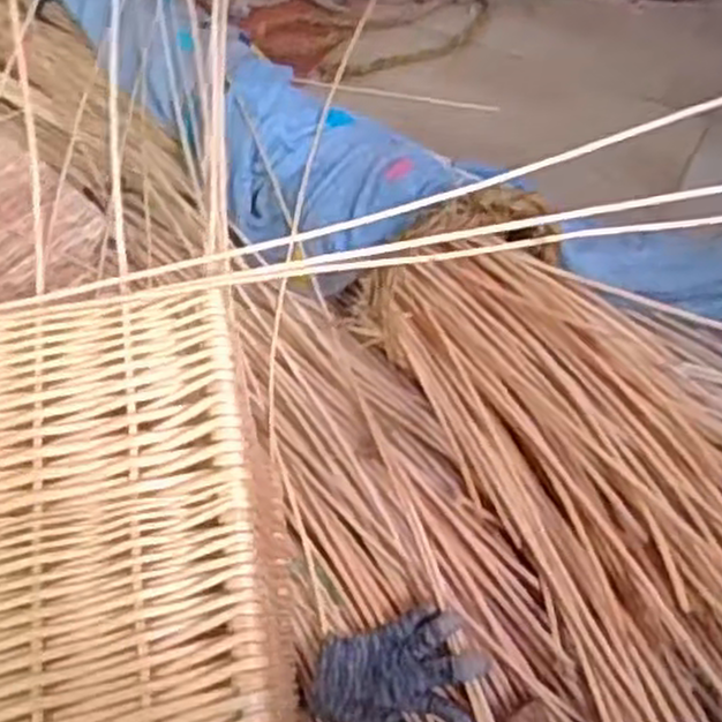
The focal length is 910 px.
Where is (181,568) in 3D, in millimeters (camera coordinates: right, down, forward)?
(-106, 123, 539)

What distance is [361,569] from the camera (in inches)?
34.81

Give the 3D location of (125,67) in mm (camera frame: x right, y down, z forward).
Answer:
(-302, -376, 1167)

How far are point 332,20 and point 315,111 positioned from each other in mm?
383

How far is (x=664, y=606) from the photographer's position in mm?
733

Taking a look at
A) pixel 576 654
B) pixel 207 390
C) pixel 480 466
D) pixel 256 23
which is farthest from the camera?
pixel 256 23

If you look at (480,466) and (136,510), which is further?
(480,466)

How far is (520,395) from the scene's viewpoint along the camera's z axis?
34.34 inches

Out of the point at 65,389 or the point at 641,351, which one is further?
the point at 641,351

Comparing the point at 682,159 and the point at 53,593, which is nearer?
the point at 53,593

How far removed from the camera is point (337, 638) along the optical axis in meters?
0.819

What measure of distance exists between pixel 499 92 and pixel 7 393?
3.107 ft

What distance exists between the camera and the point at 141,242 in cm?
103.6

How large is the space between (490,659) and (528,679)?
4.0cm

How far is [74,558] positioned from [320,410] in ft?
1.372

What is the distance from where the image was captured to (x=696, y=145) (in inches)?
48.09

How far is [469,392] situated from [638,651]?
28.2 centimetres

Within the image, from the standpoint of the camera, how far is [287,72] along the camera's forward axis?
45.12 inches

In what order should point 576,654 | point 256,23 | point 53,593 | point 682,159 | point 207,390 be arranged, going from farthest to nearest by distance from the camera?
point 256,23, point 682,159, point 576,654, point 207,390, point 53,593

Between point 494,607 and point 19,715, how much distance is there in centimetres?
45.8

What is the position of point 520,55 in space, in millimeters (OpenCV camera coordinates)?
(229, -437, 1297)

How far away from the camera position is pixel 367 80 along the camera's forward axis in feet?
4.532

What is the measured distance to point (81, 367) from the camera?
0.602m
